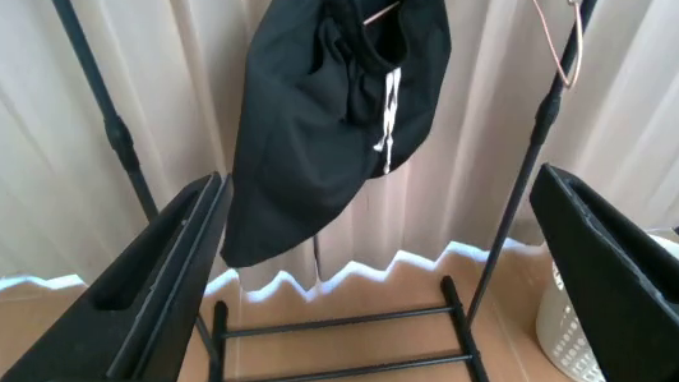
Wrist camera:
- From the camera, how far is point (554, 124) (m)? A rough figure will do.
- 1.19 metres, roughly.
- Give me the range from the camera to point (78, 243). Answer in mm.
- Roughly 1323 millimetres.
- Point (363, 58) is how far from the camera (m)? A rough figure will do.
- Roughly 0.58 metres from the viewpoint.
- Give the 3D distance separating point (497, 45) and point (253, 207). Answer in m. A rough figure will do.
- About 0.73 metres.
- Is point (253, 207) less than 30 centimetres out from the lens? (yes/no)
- no
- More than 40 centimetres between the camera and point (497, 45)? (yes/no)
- yes
